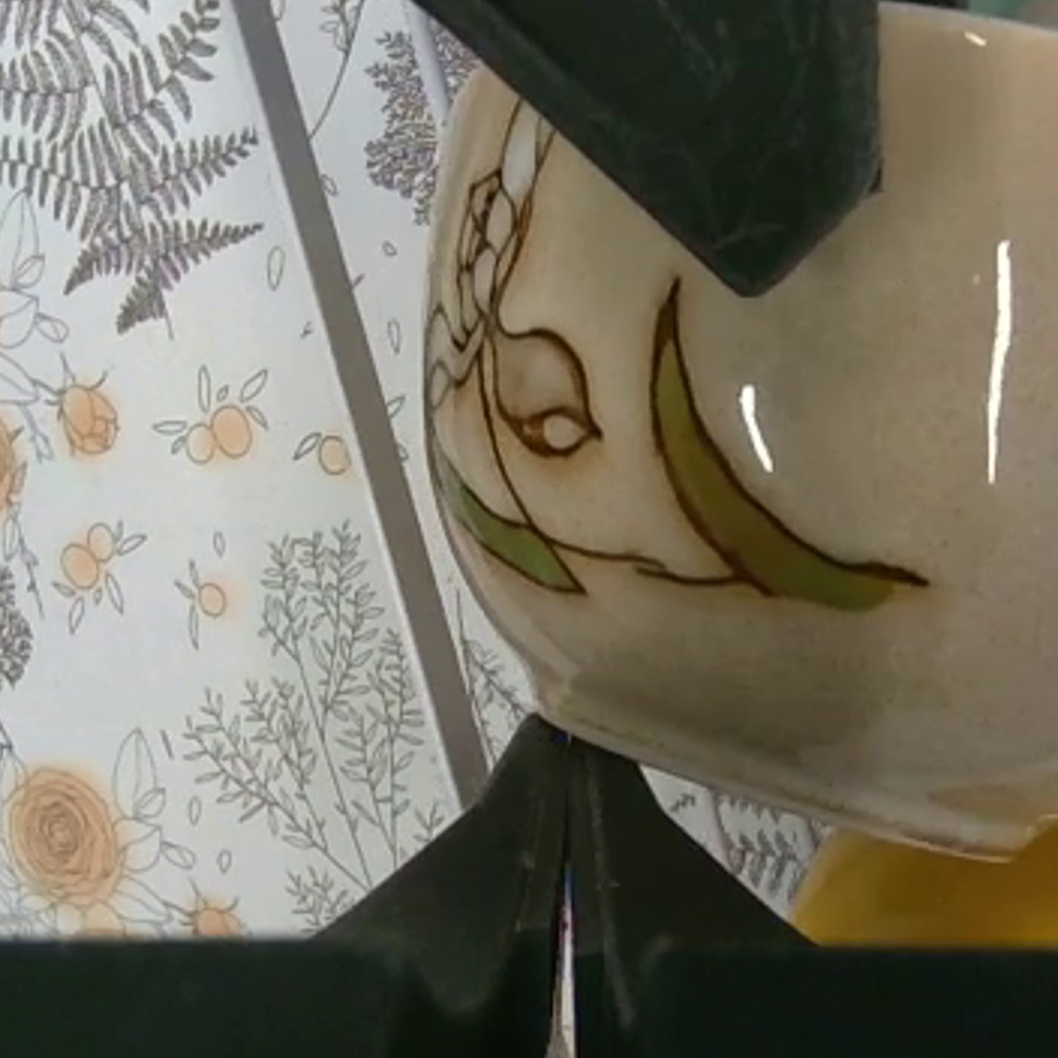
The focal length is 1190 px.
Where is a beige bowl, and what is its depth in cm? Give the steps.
Location: (936, 542)
Edges: (797, 807), (1031, 27)
Span in pixels = √((1031 − 797)² + (807 − 27)²) = 814 px
Physical span ≈ 6.9 cm
Distance from the camera = focal length × physical span ÷ span in pixels = 1190 × 6.9 ÷ 814 = 10.1 cm
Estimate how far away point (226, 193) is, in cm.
28.2
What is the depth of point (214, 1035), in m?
0.033
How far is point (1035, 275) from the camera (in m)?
0.090
